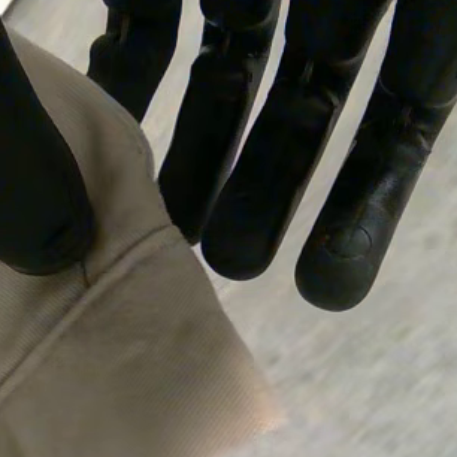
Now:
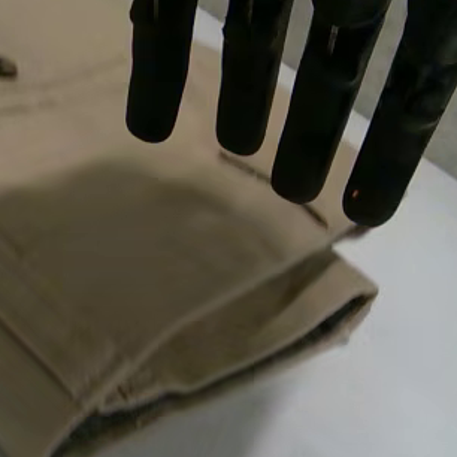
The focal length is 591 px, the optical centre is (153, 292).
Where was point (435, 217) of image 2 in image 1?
out of view
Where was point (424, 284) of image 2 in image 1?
out of view
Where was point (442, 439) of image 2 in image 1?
out of view
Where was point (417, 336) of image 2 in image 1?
out of view
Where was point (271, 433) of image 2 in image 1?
out of view
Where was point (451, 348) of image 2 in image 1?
out of view
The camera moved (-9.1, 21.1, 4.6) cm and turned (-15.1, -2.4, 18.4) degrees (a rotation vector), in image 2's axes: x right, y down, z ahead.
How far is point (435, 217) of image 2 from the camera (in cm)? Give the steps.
Same point in image 1: out of view, so can't triangulate
Depth ≈ 46.2 cm
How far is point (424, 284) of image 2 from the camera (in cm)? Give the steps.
Same point in image 1: out of view, so can't triangulate
Depth ≈ 34.2 cm
